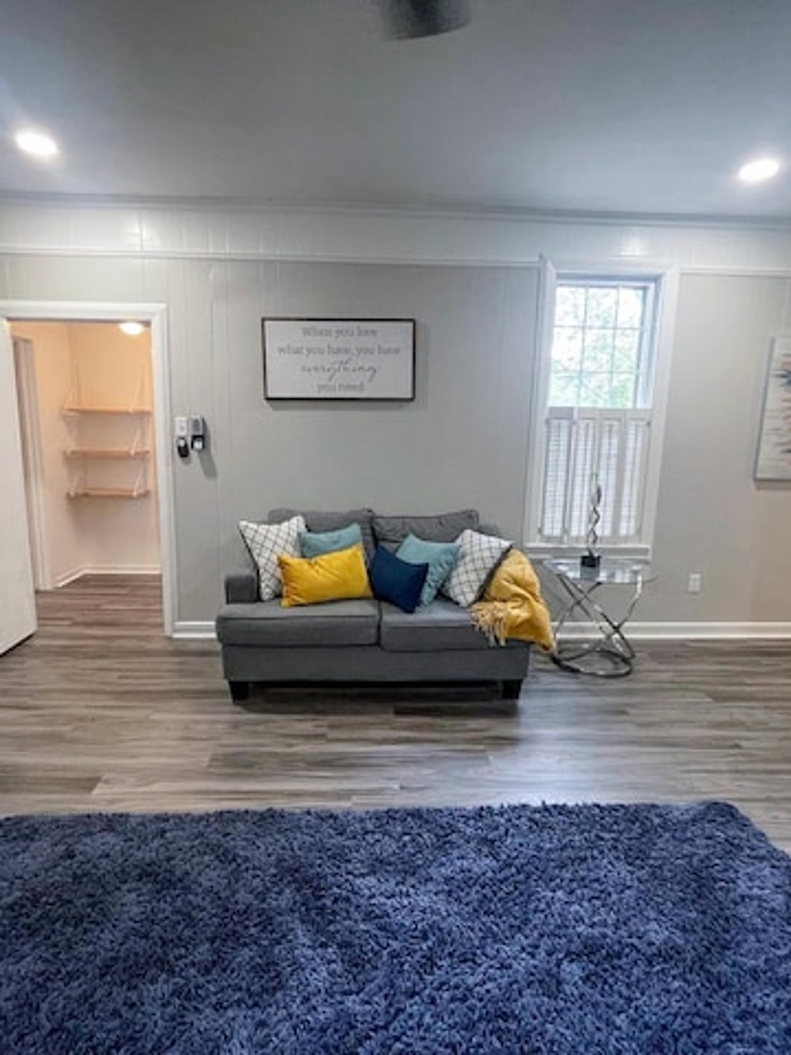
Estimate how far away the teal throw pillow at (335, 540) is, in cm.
334.0
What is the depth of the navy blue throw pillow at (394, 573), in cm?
308.5
